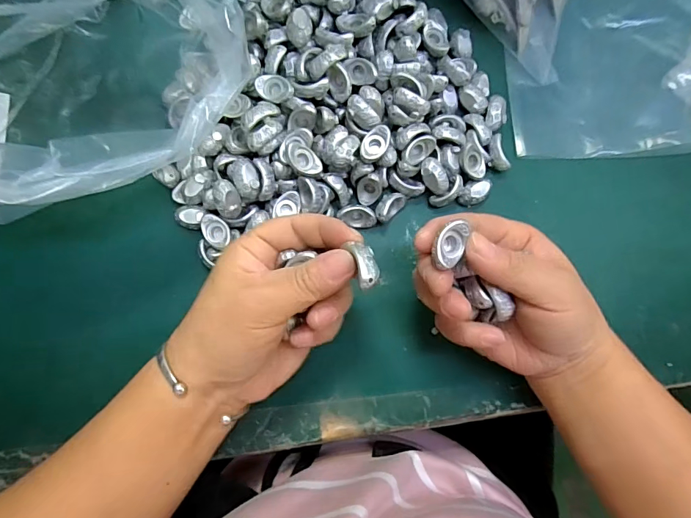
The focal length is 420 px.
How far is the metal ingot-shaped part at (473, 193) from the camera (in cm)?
30.9
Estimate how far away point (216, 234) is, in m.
0.28
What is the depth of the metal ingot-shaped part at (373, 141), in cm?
28.4
